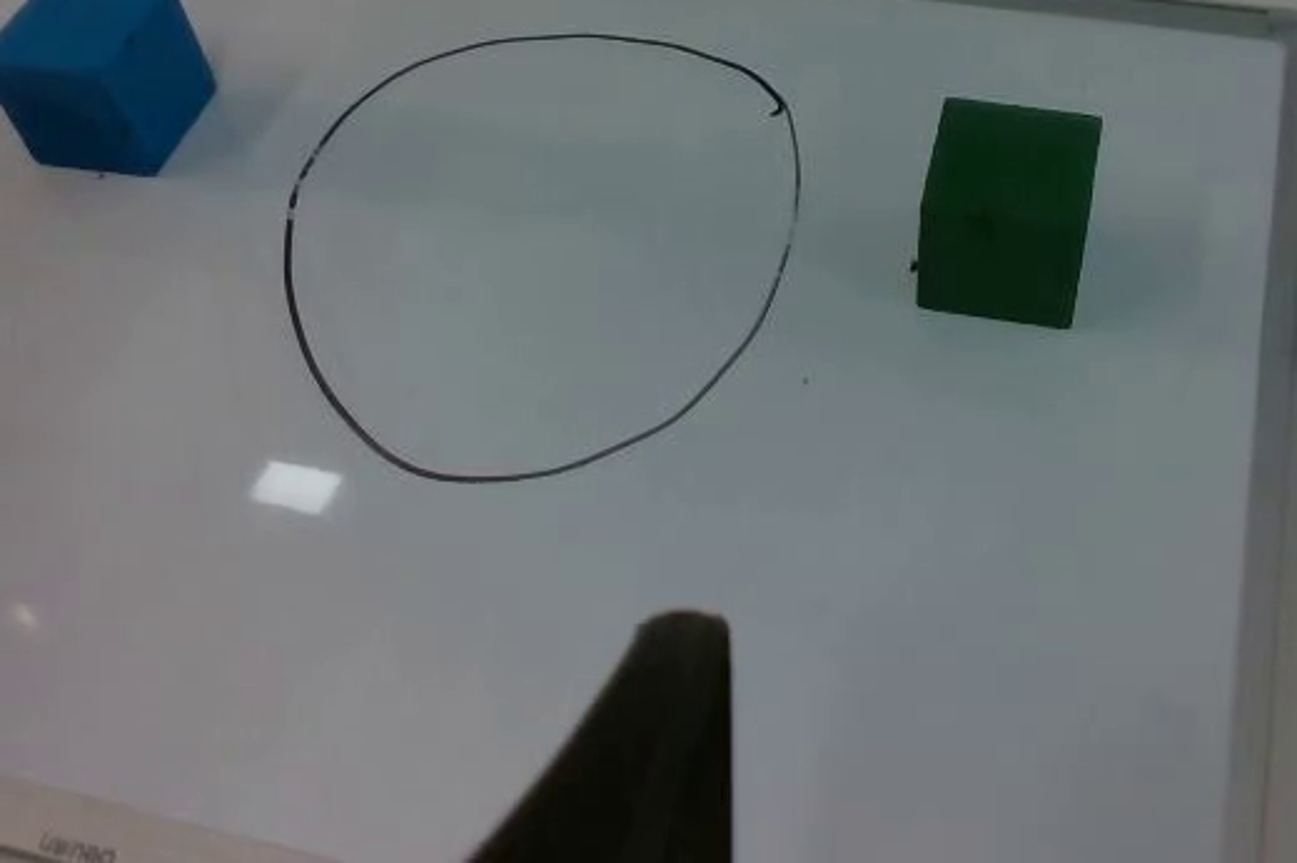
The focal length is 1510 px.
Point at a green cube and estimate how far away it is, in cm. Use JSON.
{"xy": [1006, 208], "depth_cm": 44.4}
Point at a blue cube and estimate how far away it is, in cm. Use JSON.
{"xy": [108, 78], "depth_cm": 51.2}
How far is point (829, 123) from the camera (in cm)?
54.4
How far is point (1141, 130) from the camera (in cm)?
53.3
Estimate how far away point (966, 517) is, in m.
0.433
